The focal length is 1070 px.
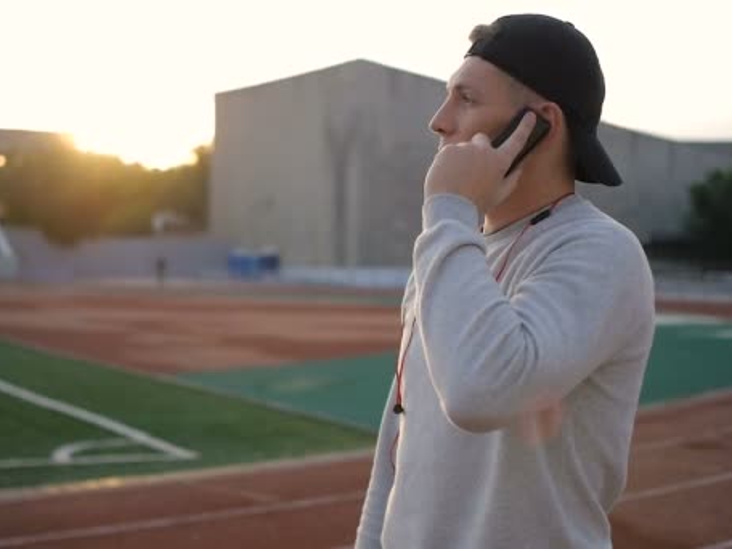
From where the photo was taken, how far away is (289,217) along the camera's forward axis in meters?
5.28

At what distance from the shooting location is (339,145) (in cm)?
392

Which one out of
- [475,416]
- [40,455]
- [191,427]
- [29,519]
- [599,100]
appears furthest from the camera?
[191,427]

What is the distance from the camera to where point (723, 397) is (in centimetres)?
1295

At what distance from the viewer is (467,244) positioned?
1.40 meters

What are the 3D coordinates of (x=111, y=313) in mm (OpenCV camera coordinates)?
(-6408, 991, 26724)

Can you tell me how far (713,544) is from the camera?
626 centimetres

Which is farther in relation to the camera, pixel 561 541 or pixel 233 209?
pixel 233 209

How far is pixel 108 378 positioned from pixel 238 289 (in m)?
27.1

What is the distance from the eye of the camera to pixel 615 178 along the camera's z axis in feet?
5.22

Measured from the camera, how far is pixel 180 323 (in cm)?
2360

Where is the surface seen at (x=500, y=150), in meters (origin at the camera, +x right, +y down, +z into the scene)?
(0.18, -0.17, 1.47)

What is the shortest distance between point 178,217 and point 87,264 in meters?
17.1

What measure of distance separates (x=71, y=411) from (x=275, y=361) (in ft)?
18.8

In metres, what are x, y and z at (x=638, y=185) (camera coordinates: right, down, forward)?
(0.80, -0.26, 3.16)

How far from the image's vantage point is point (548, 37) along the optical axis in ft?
4.95

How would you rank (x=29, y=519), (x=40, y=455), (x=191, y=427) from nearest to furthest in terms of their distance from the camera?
(x=29, y=519) < (x=40, y=455) < (x=191, y=427)

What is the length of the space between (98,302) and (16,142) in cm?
2835

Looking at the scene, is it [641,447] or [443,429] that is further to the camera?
[641,447]

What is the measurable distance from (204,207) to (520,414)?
69.4 metres

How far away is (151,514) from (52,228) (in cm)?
5604

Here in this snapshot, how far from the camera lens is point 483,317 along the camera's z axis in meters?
1.34

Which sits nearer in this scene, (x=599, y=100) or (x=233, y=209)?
(x=599, y=100)
